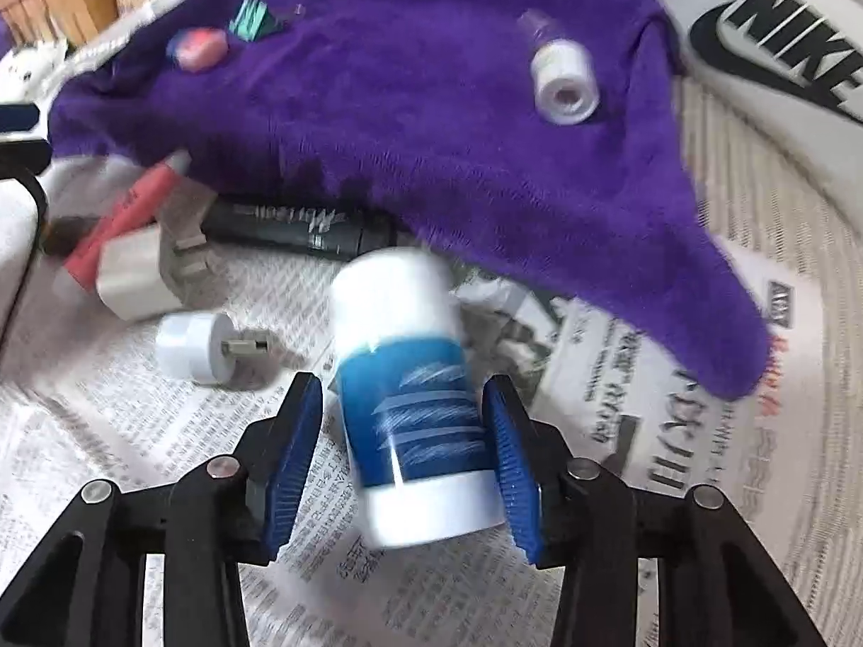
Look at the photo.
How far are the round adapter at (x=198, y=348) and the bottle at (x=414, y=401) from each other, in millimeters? 69 mm
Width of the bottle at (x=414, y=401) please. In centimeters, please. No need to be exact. 3 cm
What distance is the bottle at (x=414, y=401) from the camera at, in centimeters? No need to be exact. 10 cm
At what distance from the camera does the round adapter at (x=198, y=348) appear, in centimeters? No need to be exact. 12 cm
